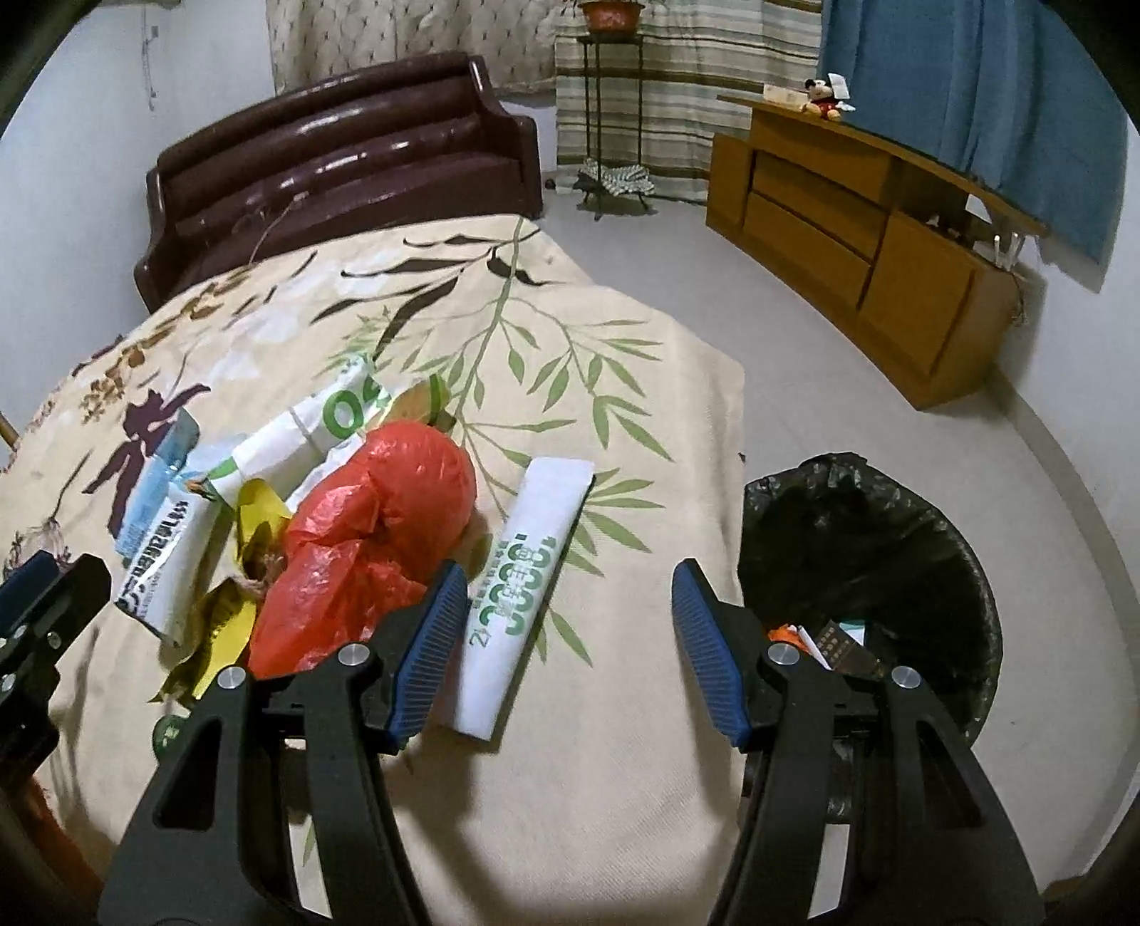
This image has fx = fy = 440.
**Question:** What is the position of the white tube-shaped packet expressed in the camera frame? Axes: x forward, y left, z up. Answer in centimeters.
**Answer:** [12.1, 1.4, -3.0]

